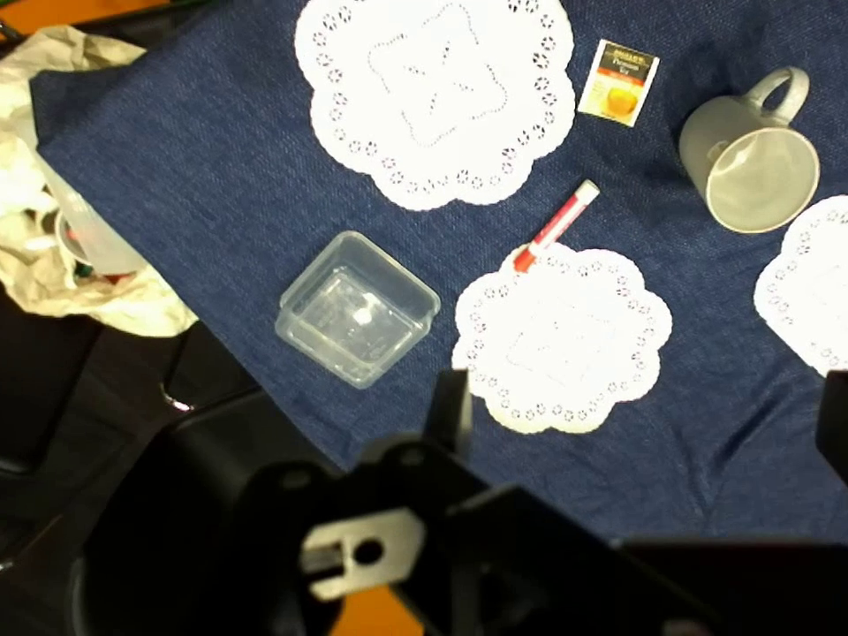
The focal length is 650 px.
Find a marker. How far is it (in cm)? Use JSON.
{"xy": [553, 226], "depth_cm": 64.9}
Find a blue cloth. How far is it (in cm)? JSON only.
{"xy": [711, 283], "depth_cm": 71.9}
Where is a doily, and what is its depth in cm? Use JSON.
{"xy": [562, 344], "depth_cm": 73.9}
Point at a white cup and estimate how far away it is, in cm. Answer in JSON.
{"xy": [716, 139], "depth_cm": 53.5}
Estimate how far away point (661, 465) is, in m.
0.86
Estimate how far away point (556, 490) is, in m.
0.88
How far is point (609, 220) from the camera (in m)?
0.66
